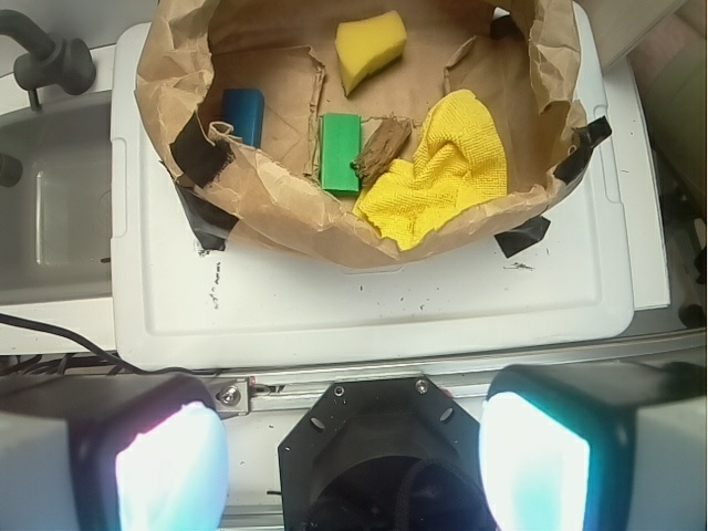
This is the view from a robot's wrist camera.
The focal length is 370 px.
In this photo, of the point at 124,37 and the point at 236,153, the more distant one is the point at 124,37.
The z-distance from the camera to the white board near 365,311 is 28 cm.
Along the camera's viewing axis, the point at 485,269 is 28 cm out.
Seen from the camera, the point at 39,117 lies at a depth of 32 cm.
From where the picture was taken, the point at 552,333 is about 28 cm away.
